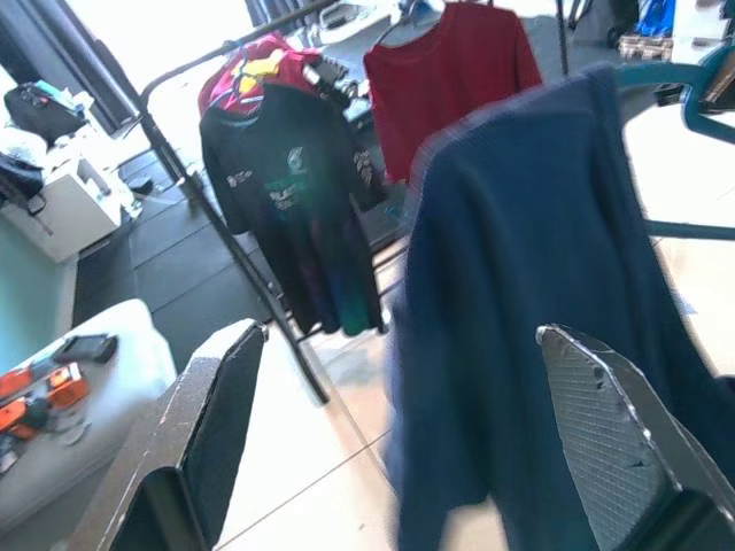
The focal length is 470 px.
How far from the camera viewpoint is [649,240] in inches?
7.50

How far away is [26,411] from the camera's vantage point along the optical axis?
3.372 ft

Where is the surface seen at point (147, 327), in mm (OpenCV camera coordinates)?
(-615, 150, 1283)

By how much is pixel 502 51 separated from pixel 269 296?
31.21 inches

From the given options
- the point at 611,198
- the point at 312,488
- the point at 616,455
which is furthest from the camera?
the point at 312,488

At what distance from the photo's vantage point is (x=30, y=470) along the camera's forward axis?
0.993m

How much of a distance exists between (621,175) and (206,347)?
170 mm

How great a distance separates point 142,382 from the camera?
3.571ft

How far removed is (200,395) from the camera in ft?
0.252

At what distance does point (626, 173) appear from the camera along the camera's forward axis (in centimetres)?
18.8

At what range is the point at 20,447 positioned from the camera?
103.7cm

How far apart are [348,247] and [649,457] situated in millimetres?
1000

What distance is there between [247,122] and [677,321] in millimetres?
889

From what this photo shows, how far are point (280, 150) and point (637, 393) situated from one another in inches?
37.14

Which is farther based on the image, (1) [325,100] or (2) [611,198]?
(1) [325,100]

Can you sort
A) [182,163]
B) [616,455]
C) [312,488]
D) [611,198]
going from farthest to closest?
[312,488], [182,163], [611,198], [616,455]

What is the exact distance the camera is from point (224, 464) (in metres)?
0.082

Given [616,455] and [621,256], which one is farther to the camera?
[621,256]

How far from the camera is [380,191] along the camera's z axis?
3.331 feet

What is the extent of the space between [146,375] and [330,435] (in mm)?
478

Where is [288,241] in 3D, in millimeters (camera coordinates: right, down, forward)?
(-185, -72, 1059)

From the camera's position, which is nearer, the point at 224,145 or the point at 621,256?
the point at 621,256

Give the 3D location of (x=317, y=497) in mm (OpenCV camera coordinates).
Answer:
(-125, 536, 1105)
